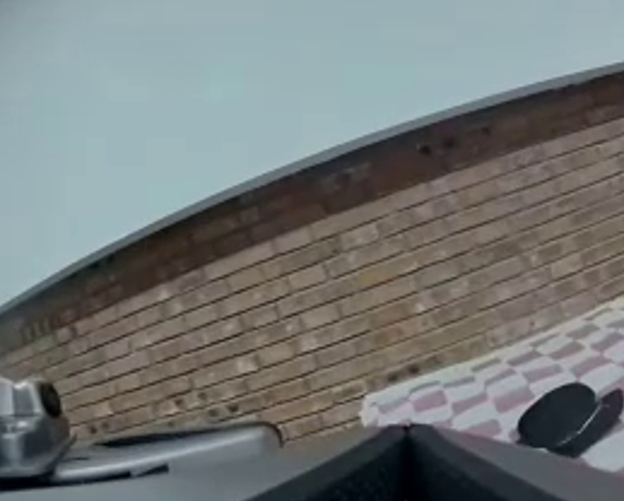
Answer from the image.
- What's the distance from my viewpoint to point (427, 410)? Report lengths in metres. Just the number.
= 0.749
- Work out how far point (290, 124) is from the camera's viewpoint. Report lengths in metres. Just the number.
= 0.924
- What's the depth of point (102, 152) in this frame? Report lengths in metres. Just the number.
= 1.055
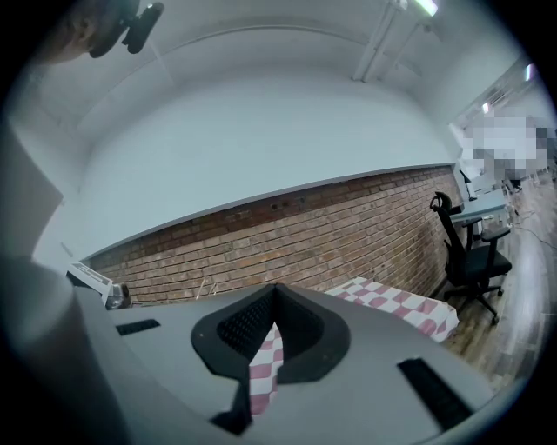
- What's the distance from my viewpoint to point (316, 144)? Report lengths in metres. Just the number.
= 0.780
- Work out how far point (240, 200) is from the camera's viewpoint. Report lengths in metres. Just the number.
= 0.701
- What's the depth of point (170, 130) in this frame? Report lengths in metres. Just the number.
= 0.721
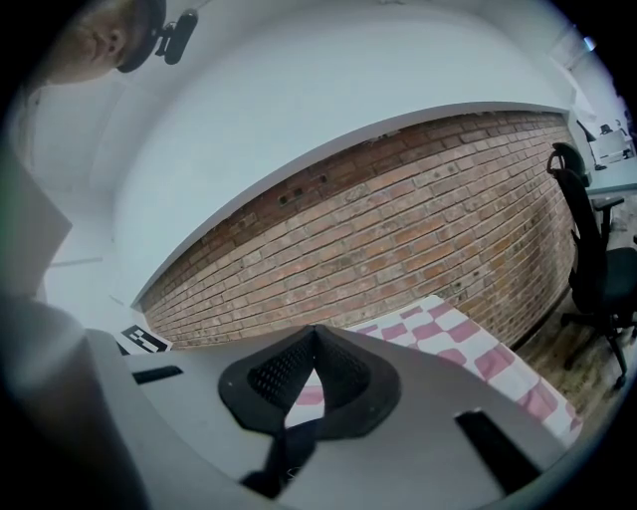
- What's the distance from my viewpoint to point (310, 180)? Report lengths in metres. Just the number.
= 0.590
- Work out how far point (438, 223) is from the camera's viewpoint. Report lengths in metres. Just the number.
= 0.500
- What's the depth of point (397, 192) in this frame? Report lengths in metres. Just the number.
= 0.525
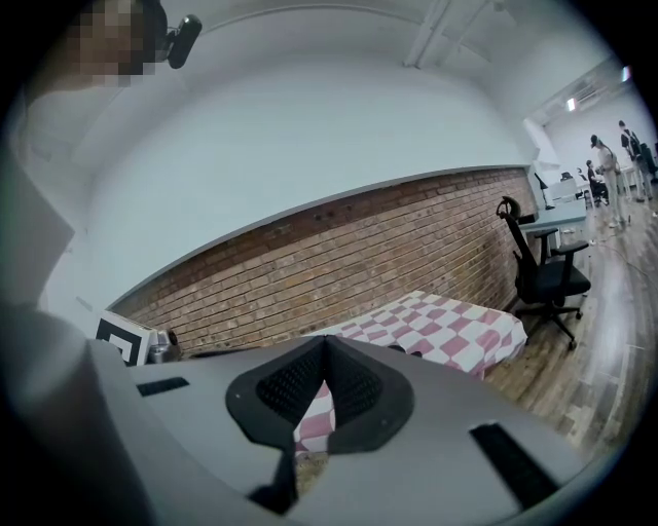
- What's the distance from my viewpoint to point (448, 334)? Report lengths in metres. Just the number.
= 0.415
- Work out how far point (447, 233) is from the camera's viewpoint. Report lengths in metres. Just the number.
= 0.928
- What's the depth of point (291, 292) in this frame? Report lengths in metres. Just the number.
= 0.844
